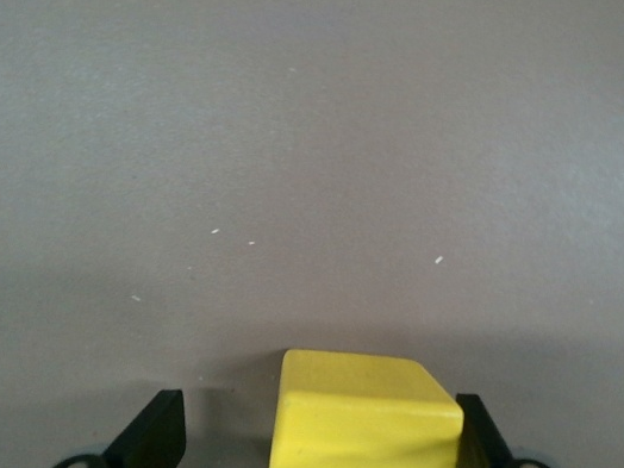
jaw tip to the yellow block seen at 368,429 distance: 5 centimetres
